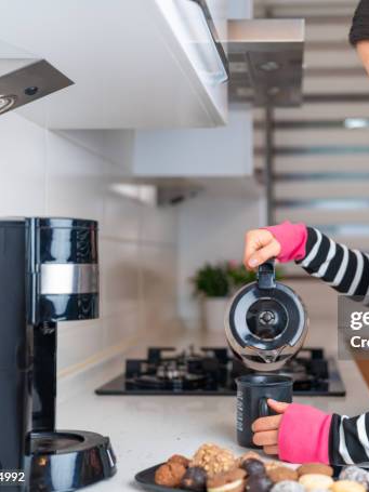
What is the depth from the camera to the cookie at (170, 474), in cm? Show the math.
Edges: (154, 473), (185, 473)
True span across the view ≈ 3.6 cm
Span in the image = 185 - 154 = 31 px
Focal length ≈ 740 px
Depth = focal length · true span / span in the image = 740 · 3.6 / 31 = 85.9 cm
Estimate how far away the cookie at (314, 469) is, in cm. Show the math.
Edges: (296, 470), (332, 470)
True span across the view ≈ 4.2 cm
Span in the image = 332 - 296 = 36 px
Depth = focal length · true span / span in the image = 740 · 4.2 / 36 = 86.3 cm
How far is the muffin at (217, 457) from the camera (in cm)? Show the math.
Edges: (198, 447), (232, 468)
True span across the view ≈ 4.6 cm
Span in the image = √((232 - 198)² + (468 - 447)²) = 40 px
Depth = focal length · true span / span in the image = 740 · 4.6 / 40 = 85.1 cm
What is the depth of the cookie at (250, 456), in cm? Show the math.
Edges: (238, 463), (259, 456)
True span across the view ≈ 2.6 cm
Span in the image = √((259 - 238)² + (463 - 456)²) = 22 px
Depth = focal length · true span / span in the image = 740 · 2.6 / 22 = 87.5 cm
